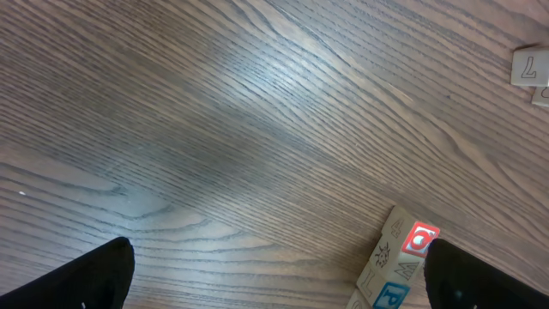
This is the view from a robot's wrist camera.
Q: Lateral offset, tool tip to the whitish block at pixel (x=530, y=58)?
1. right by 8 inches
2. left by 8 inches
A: 1. right by 8 inches
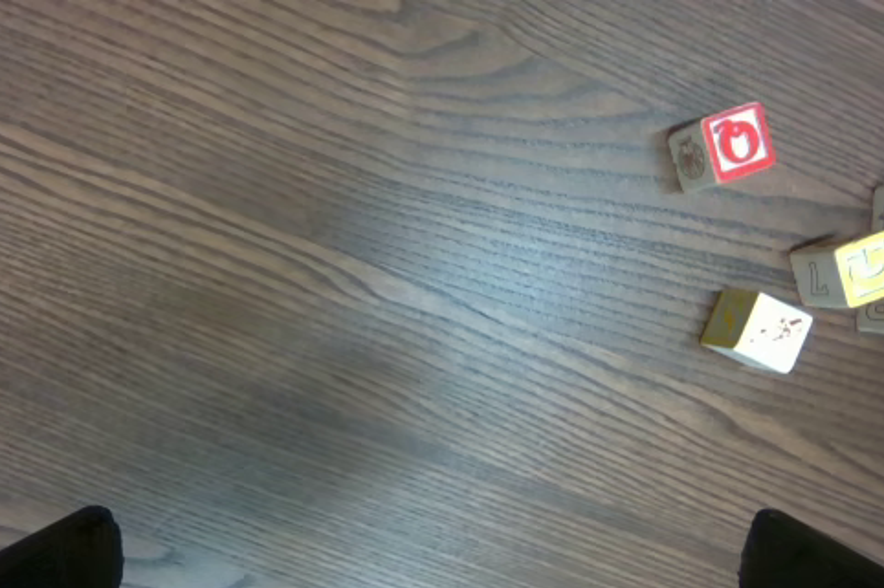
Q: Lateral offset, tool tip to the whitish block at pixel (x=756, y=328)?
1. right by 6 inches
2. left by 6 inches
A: 1. right by 6 inches
